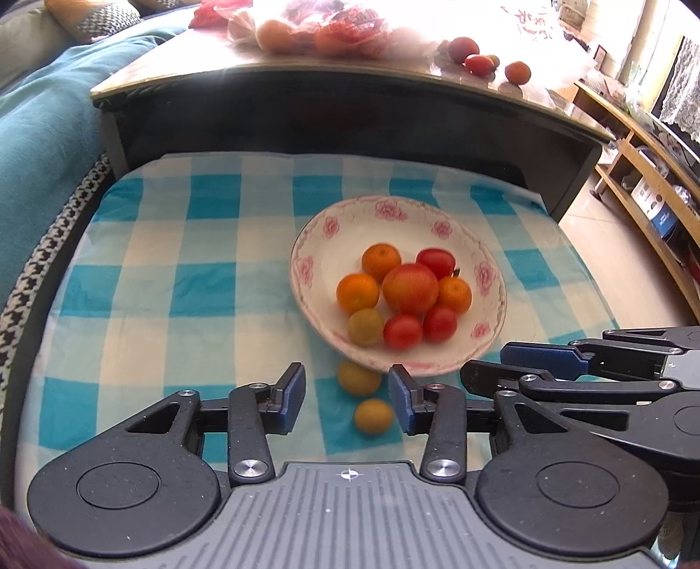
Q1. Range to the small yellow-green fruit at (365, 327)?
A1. 22.9 cm

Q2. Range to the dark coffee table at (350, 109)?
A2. 29.1 cm

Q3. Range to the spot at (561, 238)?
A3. 36.3 cm

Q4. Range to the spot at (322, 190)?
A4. 34.8 cm

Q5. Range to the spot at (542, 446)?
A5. 6.1 cm

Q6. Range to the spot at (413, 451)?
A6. 21.1 cm

